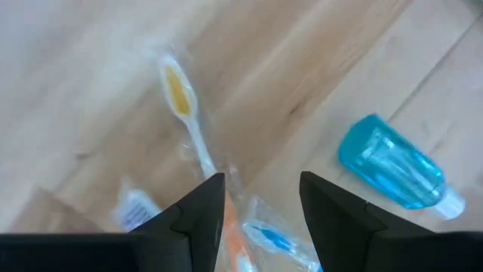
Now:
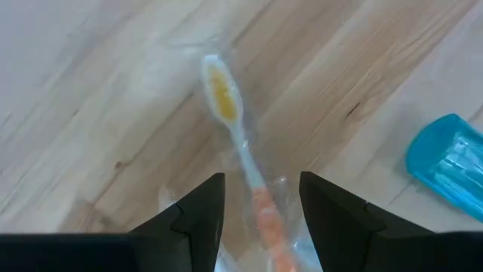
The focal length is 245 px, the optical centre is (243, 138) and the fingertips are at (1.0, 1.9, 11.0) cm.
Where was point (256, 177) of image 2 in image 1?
[209, 167]
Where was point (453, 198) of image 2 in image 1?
[377, 185]
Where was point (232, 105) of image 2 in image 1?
[187, 102]
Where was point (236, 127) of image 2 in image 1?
[191, 122]
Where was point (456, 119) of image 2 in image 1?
[376, 118]
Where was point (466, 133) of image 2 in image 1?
[383, 129]
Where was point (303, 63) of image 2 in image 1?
[251, 68]
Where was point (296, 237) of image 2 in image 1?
[246, 219]
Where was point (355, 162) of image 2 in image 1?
[298, 154]
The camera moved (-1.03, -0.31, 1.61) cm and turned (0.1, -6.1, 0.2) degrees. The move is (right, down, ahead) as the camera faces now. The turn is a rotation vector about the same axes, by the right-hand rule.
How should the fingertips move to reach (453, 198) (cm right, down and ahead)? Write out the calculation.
Match in image 1: (377, 185)
Lens distortion: small
Without the rotation = (377, 185) rotated by (-0.1, 6.1, -0.2) degrees = (413, 188)
Shift in x = 413 - 453 = -40 px
Pixels from centre = 413 - 243 = 170 px
Depth = (focal length × move right - pixels from centre × move ahead) / shift = (245 × (-1.03) - 170 × 1.61) / (-40) = (-252.35 - 273.7) / (-40) = -526.05 / (-40) = 13.2 cm
Right of the camera ≈ 11.5 cm
Down from the camera ≈ 3.3 cm
Offset = (right, down, depth) - fingertips = (11.5, 3.3, 13.2) - (1.0, 1.9, 11.0) = (10.5, 1.4, 2.2) cm
Would the fingertips close on that exact spot? no
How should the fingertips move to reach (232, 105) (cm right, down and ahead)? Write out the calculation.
Match in image 1: (187, 102)
Lens distortion: small
Without the rotation = (187, 102) rotated by (-0.1, 6.1, -0.2) degrees = (214, 103)
Shift in x = 214 - 232 = -18 px
Pixels from centre = 214 - 243 = -29 px
Depth = (focal length × move right - pixels from centre × move ahead) / shift = (245 × (-1.03) - (-29) × 1.61) / (-18) = (-252.35 - (-46.69)) / (-18) = -205.66 / (-18) = 11.4 cm
Right of the camera = (x - centre x) × depth / focal length = (232 - 243) × 11.4 / 245 = -0.5 cm
Down from the camera = (y - centre y) × depth / focal length = (105 - 138) × 11.4 / 245 = -1.5 cm
Offset = (right, down, depth) - fingertips = (-0.5, -1.5, 11.4) - (1.0, 1.9, 11.0) = (-1.5, -3.4, 0.4) cm
Would the fingertips close on that exact spot? no
